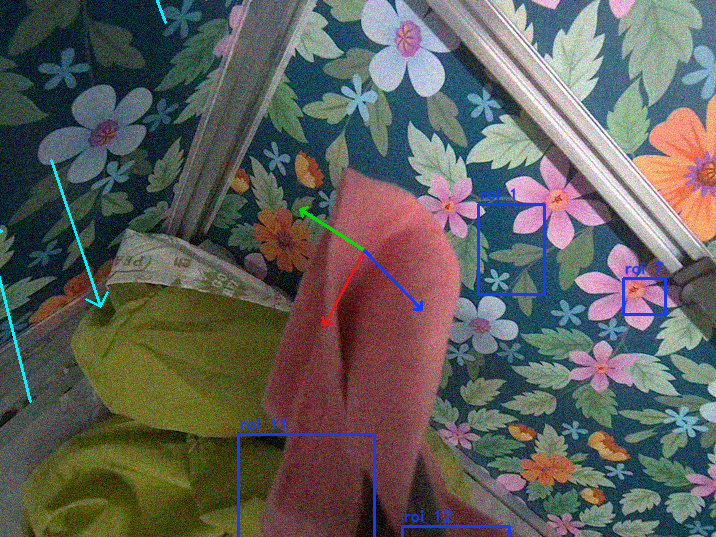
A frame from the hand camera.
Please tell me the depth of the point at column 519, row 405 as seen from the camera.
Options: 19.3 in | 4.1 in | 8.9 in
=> 19.3 in
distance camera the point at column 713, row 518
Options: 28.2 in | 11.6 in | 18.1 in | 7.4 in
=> 18.1 in
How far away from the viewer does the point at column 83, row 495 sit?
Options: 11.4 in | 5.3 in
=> 11.4 in
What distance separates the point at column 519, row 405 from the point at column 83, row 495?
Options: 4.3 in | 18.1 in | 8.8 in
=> 18.1 in
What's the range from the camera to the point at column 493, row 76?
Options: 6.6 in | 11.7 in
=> 11.7 in
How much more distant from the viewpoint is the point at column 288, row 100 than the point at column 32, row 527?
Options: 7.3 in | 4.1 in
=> 4.1 in
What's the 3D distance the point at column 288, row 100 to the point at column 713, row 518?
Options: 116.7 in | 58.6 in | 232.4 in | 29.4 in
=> 29.4 in
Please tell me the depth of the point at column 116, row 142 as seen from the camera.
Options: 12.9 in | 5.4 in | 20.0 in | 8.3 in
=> 12.9 in
